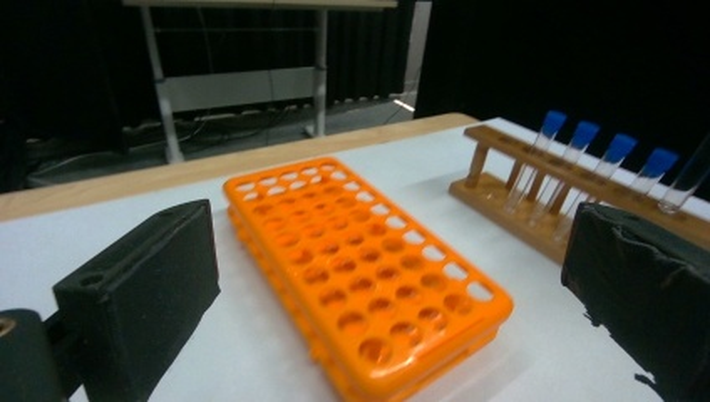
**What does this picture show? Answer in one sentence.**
A robot gripper's view of a white-topped table with an empty orange plastic rack and a wooden rack holding clear tubes, some with blue caps, against a dark background.

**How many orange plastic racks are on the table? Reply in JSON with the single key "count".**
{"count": 1}

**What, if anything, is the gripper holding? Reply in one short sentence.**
The gripper isn't holding anything.

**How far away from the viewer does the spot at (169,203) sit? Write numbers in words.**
thirty-nine centimetres

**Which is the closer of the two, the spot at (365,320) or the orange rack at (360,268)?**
the spot at (365,320)

